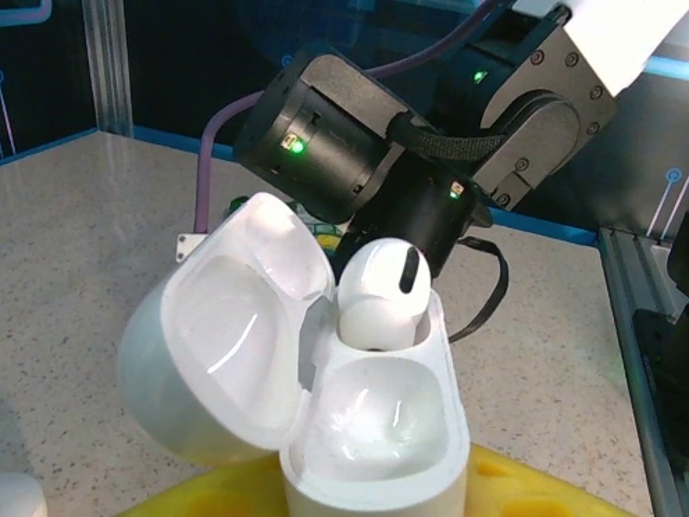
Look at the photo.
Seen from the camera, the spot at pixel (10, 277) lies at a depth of 0.46 m.
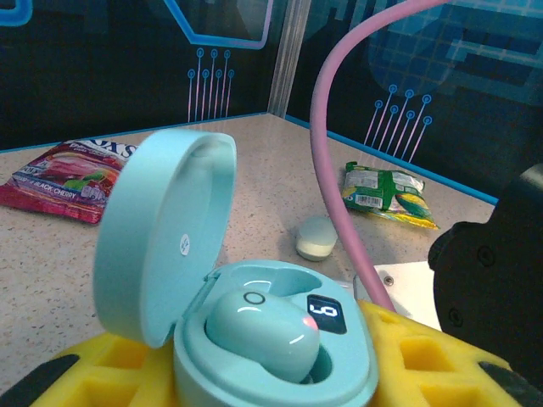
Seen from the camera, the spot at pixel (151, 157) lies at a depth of 0.05 m.
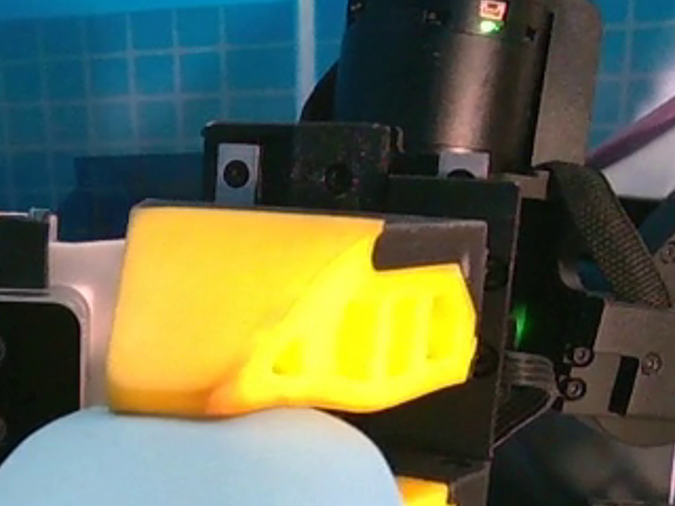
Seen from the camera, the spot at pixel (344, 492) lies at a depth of 0.07 m.
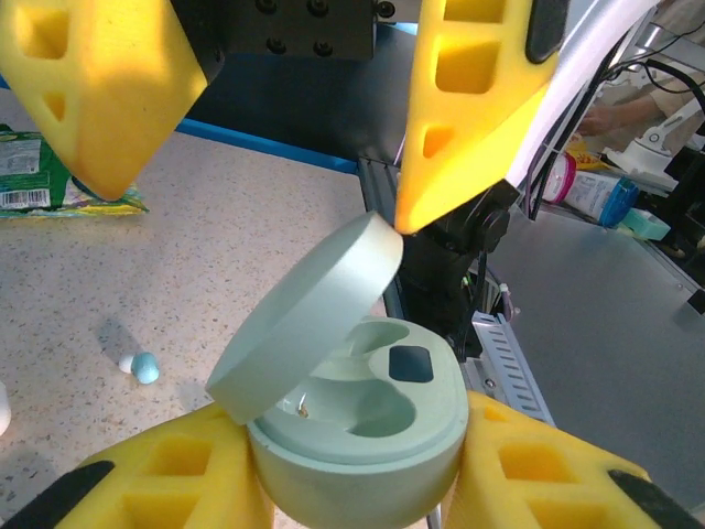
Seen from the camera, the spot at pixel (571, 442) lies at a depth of 0.07 m.
